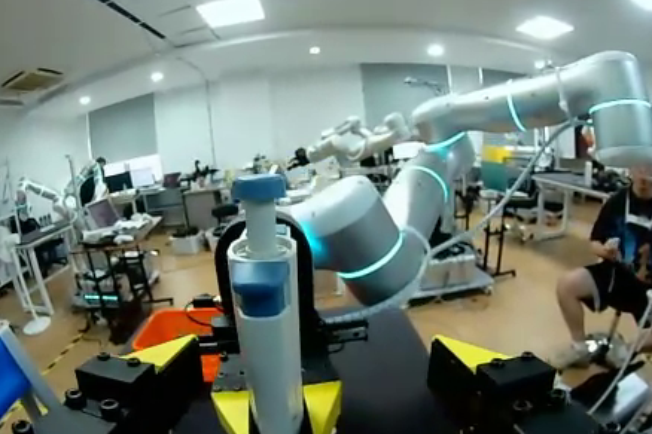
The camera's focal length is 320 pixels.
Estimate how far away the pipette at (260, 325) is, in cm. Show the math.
Real size: about 2.3 cm
Endpoints: (237, 327), (300, 324)
Size in pixels = sqrt((300 - 237)^2 + (327 - 324)^2) = 63 px
Depth = focal length * real size / size in pixels = 320 * 2.3 / 63 = 11.7 cm
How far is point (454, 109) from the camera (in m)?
0.510
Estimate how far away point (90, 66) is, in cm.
281.7
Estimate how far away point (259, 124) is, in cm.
500.3
